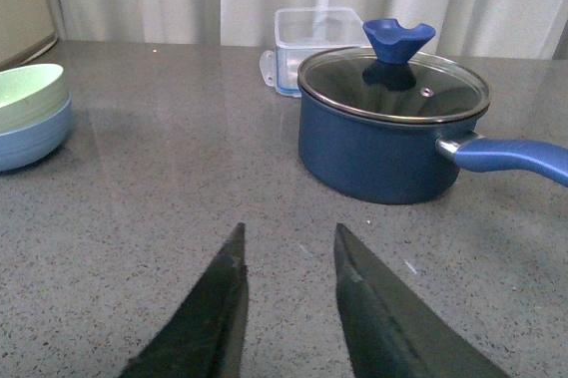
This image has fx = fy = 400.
To center on the blue bowl at 10,150, the arm must translate left.
